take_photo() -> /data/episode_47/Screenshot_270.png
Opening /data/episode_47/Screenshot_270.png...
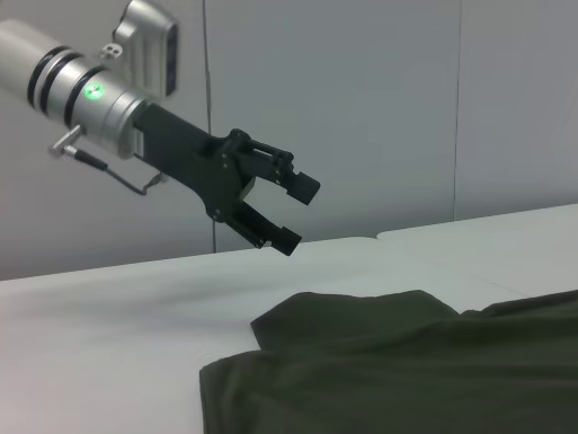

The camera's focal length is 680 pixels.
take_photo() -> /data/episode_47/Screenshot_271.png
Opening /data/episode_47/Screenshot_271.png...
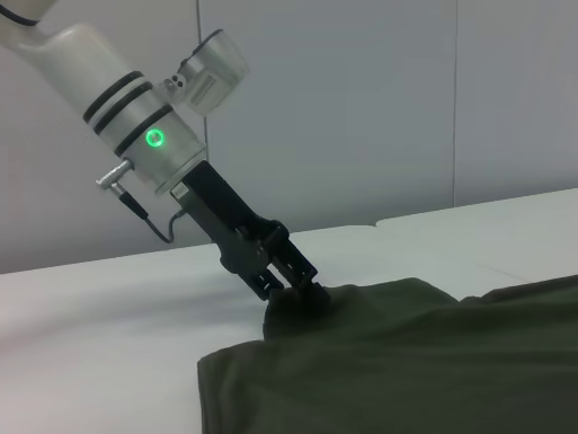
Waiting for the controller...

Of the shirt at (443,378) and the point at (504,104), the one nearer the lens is the shirt at (443,378).
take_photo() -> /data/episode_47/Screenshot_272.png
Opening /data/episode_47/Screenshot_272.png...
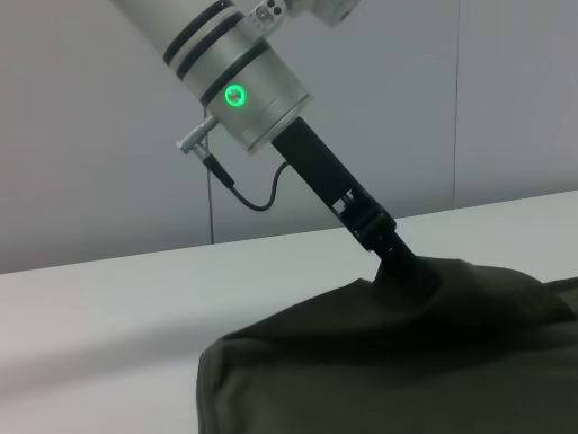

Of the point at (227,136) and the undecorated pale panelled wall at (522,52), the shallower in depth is the point at (227,136).
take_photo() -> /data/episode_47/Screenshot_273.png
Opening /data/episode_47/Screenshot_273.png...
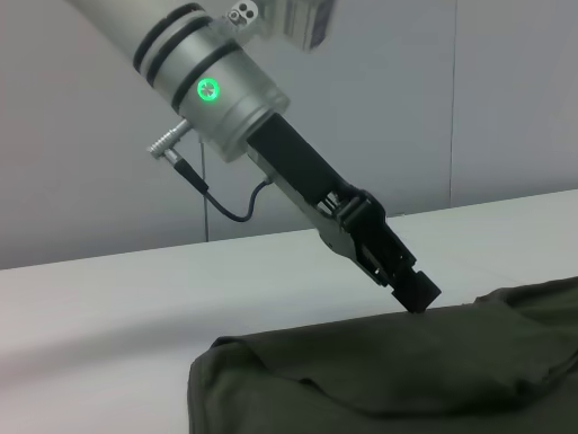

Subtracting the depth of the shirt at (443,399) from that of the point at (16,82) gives 0.347 m.
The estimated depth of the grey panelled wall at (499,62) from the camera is 1.023 m.
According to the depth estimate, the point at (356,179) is 0.978 m from the camera.
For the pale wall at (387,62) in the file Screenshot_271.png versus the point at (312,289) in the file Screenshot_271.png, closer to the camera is the point at (312,289) in the file Screenshot_271.png.
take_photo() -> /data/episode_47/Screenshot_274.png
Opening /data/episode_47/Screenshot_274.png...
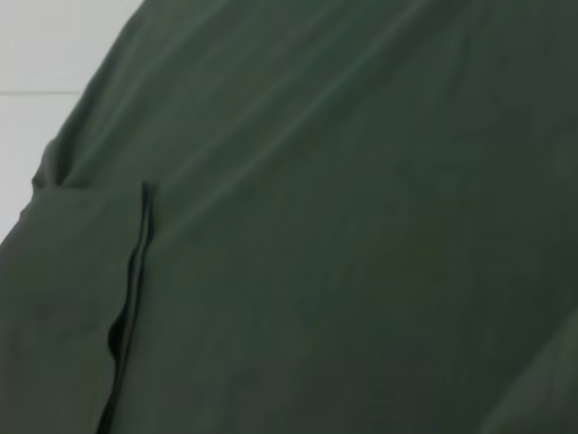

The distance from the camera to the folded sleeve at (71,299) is 0.414 m.
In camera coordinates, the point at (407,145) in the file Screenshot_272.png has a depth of 0.997 m.
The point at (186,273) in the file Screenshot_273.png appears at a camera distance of 0.728 m.
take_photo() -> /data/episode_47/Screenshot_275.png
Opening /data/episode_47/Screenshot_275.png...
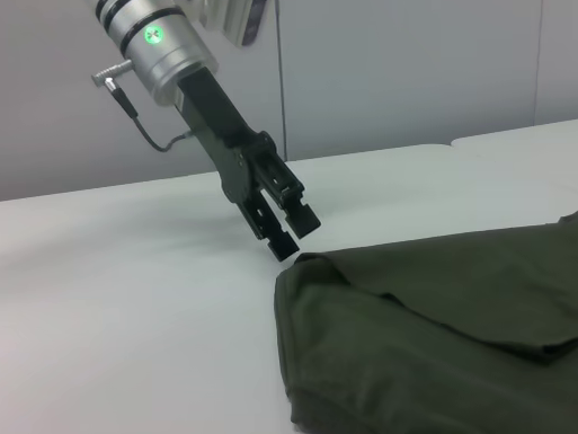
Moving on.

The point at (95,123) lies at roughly 0.834 m from the camera.
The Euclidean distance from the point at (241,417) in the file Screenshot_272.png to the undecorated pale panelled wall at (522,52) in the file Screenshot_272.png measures 0.813 m.
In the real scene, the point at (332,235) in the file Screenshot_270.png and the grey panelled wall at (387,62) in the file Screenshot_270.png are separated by 0.258 m, point to point.
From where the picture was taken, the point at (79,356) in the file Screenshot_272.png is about 0.541 m away.
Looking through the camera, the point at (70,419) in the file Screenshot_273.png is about 0.442 m away.
